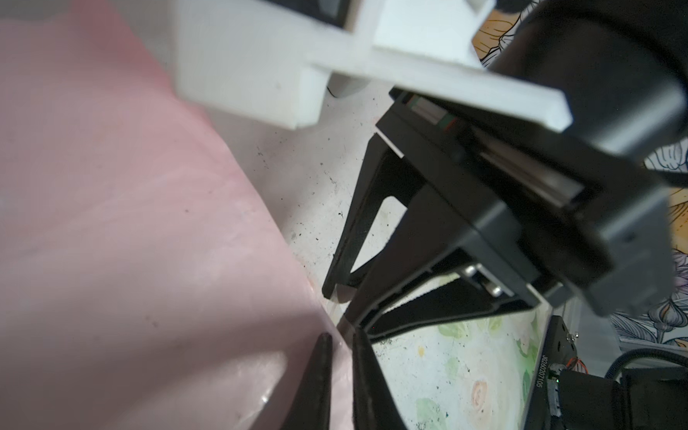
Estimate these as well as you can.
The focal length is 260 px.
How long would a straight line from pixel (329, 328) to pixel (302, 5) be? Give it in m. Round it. roughly 0.10 m
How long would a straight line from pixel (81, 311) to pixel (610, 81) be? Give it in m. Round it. roughly 0.14 m
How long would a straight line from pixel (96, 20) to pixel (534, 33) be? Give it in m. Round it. roughly 0.13 m
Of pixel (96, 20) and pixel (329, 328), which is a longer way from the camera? Pixel (329, 328) lies farther out.
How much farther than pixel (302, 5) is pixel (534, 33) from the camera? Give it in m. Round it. Pixel (534, 33) sits 0.03 m further back.
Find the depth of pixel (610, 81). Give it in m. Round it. Depth: 0.07 m.
